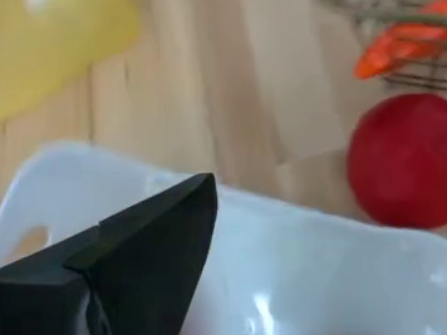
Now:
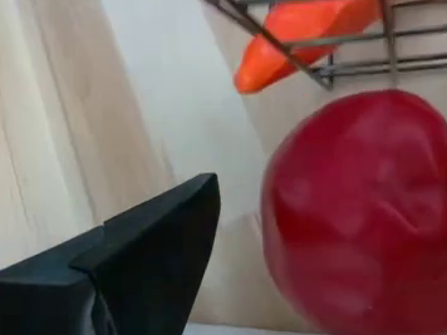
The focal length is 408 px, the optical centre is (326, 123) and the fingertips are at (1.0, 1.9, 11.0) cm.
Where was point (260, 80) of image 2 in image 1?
[368, 73]
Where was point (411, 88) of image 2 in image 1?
[446, 98]
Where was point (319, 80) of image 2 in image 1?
[383, 81]
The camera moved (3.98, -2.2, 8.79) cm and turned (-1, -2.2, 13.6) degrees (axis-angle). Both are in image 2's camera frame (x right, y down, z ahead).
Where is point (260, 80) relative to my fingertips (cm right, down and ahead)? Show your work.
Match in image 1: (368, 73)
Lens distortion: small
Without the rotation = (368, 73) rotated by (1, 2.2, -13.6) degrees = (370, 55)
Shift in x = 370 - 260 = 110 px
Pixels from centre = 370 - 326 = 44 px
Depth = (focal length * move right - pixels from centre * move ahead) / shift = (408 * 3.98 - 44 * 8.79) / 110 = (1623.84 - 386.76) / 110 = 1237.08 / 110 = 11.2 cm
Right of the camera = (x - centre x) * depth / focal length = (260 - 326) * 11.2 / 408 = -1.8 cm
Down from the camera = (y - centre y) * depth / focal length = (80 - 123) * 11.2 / 408 = -1.2 cm
Offset = (right, down, depth) - fingertips = (-1.8, -1.2, 11.2) - (1.0, 1.9, 11.0) = (-2.8, -3.1, 0.2) cm
If I closed now, would that point be between the fingertips? no
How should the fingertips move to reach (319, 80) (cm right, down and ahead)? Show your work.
Match in image 1: (383, 81)
Lens distortion: small
Without the rotation = (383, 81) rotated by (1, 2.2, -13.6) degrees = (387, 59)
Shift in x = 387 - 319 = 68 px
Pixels from centre = 387 - 326 = 61 px
Depth = (focal length * move right - pixels from centre * move ahead) / shift = (408 * 3.98 - 61 * 8.79) / 68 = (1623.84 - 536.19) / 68 = 1087.65 / 68 = 16.0 cm
Right of the camera = (x - centre x) * depth / focal length = (319 - 326) * 16.0 / 408 = -0.3 cm
Down from the camera = (y - centre y) * depth / focal length = (80 - 123) * 16.0 / 408 = -1.7 cm
Offset = (right, down, depth) - fingertips = (-0.3, -1.7, 16.0) - (1.0, 1.9, 11.0) = (-1.3, -3.6, 5.0) cm
If I closed now, would that point be between the fingertips? no
